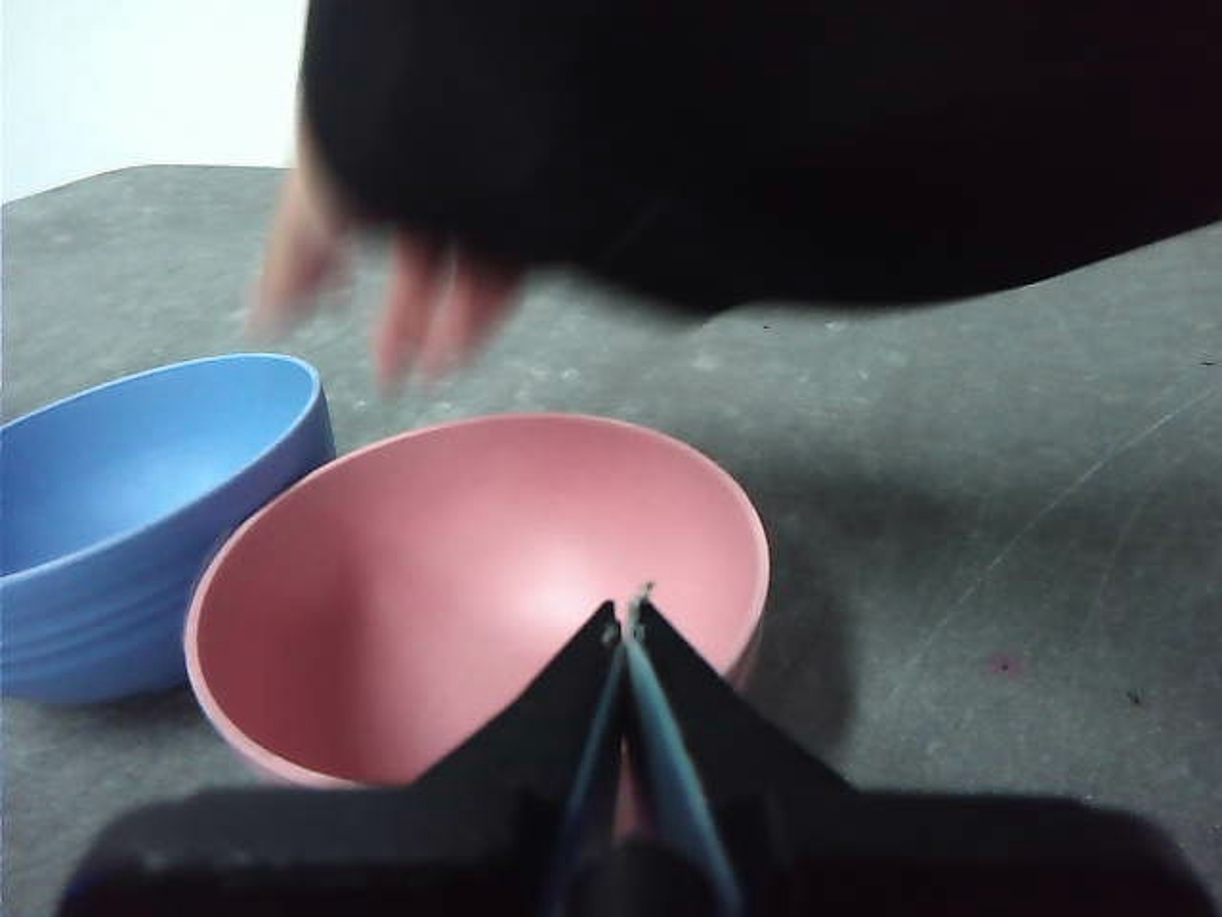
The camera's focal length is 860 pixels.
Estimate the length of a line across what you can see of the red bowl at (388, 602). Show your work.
True span ≈ 14.6 cm
Edge pixels: (192, 679), (744, 493)
Span in pixels = sqrt((744 - 192)^2 + (679 - 493)^2) = 582 px
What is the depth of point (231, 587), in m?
0.233
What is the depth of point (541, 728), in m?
0.090
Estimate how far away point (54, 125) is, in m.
0.951
